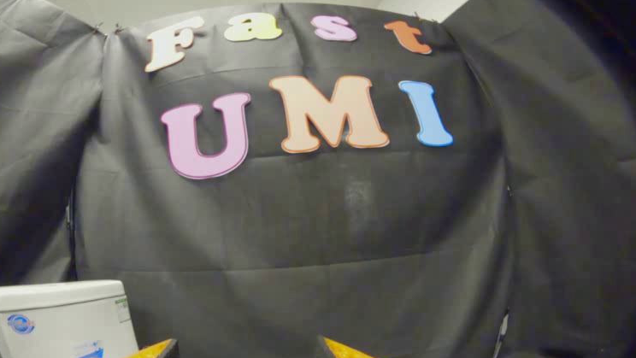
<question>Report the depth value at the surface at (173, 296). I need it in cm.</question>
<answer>66.5 cm</answer>
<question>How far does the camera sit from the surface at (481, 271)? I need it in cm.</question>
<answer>75.9 cm</answer>
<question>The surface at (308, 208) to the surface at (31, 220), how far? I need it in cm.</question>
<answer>81.1 cm</answer>
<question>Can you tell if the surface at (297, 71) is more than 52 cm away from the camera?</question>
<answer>yes</answer>
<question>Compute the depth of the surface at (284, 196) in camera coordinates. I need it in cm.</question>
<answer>77.4 cm</answer>
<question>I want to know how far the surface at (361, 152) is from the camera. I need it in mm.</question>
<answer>823 mm</answer>
